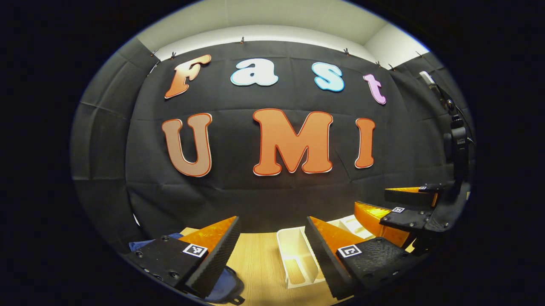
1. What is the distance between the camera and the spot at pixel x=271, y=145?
57.5 cm
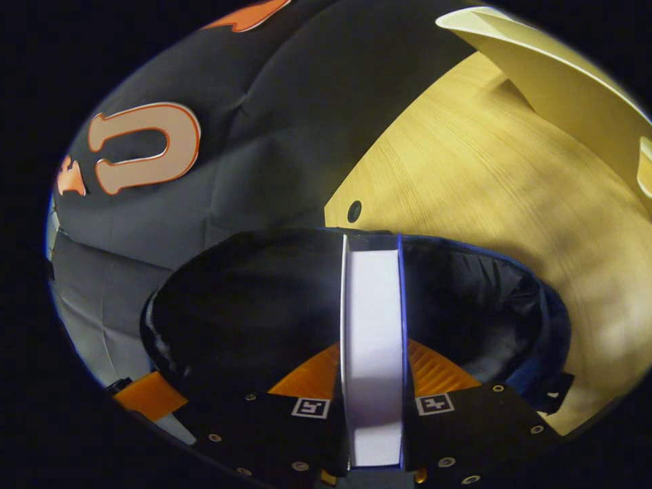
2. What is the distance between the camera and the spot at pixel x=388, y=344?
10.0 cm
